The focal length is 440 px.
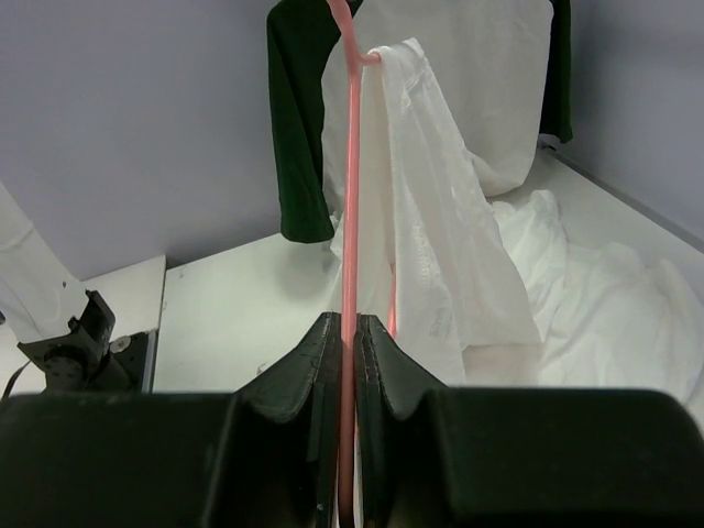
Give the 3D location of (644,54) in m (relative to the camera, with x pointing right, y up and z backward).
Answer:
(0.387, 0.272, -0.561)

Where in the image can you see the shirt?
(439, 253)

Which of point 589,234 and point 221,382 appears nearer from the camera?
point 221,382

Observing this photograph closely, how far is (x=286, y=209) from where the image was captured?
560 millimetres

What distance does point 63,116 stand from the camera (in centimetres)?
59.1

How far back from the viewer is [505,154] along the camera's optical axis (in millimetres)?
671

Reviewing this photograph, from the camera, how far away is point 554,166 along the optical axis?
28.87 inches

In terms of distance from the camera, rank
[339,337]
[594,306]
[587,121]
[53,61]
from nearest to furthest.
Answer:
[339,337] → [594,306] → [53,61] → [587,121]

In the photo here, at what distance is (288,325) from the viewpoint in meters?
0.58

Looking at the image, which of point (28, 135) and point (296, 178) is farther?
point (28, 135)

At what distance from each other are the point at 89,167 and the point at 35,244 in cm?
28.8

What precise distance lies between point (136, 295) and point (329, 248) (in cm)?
32.0

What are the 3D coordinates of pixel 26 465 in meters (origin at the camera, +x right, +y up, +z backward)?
(-0.023, -0.014, -0.030)

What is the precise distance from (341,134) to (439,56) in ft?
0.55

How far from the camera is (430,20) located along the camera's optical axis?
1.797ft

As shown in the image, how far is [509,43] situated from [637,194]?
0.30 meters

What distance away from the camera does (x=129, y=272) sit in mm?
749

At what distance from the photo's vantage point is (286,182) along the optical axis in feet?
1.81

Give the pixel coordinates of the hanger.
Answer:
[352, 165]
